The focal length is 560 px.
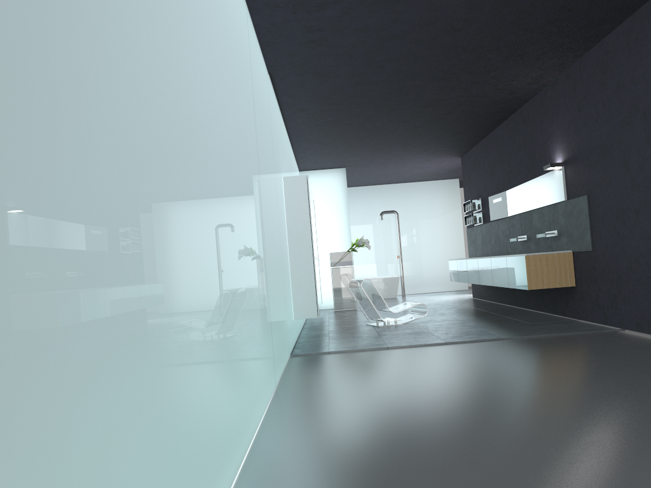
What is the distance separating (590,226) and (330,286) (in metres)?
8.08

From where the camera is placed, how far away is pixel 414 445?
3.47 meters

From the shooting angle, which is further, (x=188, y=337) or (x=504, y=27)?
(x=504, y=27)

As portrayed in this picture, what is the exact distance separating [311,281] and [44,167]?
24.5 ft

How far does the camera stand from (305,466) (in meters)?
3.24

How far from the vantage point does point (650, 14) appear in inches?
246

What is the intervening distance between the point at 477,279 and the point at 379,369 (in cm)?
615

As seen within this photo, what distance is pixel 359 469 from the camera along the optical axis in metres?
3.13

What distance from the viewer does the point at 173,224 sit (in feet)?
7.39

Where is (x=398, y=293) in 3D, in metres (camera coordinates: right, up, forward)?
(2.45, -1.24, 18.96)

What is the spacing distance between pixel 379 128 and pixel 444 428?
8240mm

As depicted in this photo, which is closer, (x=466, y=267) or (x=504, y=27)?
(x=504, y=27)

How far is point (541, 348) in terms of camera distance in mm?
6552

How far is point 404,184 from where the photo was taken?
19036mm

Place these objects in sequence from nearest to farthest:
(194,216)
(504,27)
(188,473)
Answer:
(188,473), (194,216), (504,27)

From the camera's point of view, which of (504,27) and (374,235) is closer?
(504,27)

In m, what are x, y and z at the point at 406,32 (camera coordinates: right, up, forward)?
(0.95, 2.62, 6.60)

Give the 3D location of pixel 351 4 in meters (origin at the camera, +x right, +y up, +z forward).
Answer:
(0.26, 2.58, 5.77)

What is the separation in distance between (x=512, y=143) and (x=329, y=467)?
9.32m

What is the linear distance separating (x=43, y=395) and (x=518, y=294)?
1119 cm

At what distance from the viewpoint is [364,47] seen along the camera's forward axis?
6.94 metres

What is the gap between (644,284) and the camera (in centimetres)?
680

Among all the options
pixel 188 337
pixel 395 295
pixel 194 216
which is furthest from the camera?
pixel 395 295
